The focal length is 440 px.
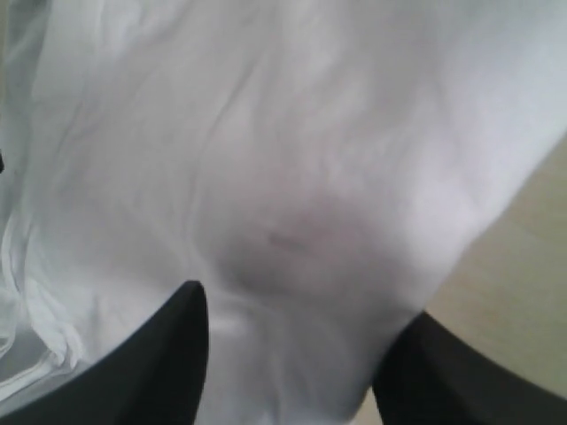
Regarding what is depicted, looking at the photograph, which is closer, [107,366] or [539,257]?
[107,366]

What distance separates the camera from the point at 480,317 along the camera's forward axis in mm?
126

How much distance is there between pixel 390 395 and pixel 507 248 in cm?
5.2

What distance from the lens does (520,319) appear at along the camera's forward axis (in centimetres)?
12.0

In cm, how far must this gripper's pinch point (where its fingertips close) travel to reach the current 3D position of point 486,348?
5.8

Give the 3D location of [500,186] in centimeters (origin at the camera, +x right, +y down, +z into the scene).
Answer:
(5.8, -0.2, 11.7)

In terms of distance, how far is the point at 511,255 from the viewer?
0.390 ft

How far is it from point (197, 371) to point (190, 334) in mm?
14

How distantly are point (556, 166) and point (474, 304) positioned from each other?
0.143ft

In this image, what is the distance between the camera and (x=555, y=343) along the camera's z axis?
11.5 centimetres

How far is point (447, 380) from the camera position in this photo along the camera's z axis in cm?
7.1

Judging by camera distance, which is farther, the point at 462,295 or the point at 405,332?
the point at 462,295

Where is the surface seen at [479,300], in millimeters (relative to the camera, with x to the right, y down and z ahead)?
(56, 30, 125)

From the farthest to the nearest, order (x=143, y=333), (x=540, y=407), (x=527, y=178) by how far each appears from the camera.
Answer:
(x=527, y=178), (x=143, y=333), (x=540, y=407)

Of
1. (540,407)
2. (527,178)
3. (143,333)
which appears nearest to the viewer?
(540,407)

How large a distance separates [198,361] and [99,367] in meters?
0.03

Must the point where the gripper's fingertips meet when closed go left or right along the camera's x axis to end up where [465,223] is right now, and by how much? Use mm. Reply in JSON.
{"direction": "right", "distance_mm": 49}

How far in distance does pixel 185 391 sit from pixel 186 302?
0.75 inches

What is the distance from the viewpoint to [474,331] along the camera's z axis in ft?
0.42

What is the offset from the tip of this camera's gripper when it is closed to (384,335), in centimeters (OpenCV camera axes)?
(2.2, -0.2, -1.9)

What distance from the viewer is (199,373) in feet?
0.36

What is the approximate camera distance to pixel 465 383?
70 millimetres

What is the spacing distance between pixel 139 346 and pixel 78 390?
0.050ft

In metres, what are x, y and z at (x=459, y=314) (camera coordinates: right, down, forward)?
(0.052, 0.035, 0.129)

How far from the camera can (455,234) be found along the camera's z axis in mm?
123
